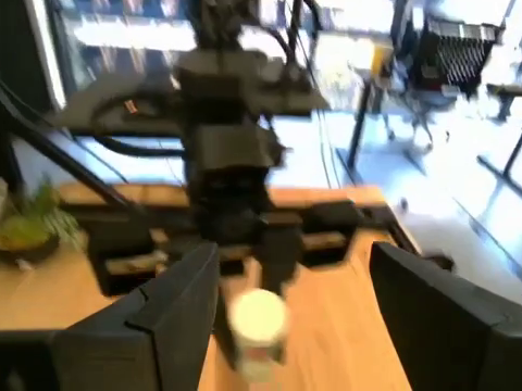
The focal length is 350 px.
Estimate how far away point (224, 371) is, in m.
0.455
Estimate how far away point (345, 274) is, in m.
0.629
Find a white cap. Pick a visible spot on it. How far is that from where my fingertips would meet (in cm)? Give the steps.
Where the fingertips would meet: at (301, 256), depth ~ 10.9 cm
White cap: at (258, 318), depth ~ 16.6 cm
Ahead = object depth - fingertip depth = 16.6 - 10.9 = 5.7 cm
Right of the fingertips ~ -1.5 cm
Down from the fingertips ~ 3.9 cm
Distance = sqrt(ahead**2 + right**2 + down**2) = sqrt(5.7**2 + (-1.5)**2 + 3.9**2) = 7.1 cm
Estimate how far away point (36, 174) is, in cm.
59.8
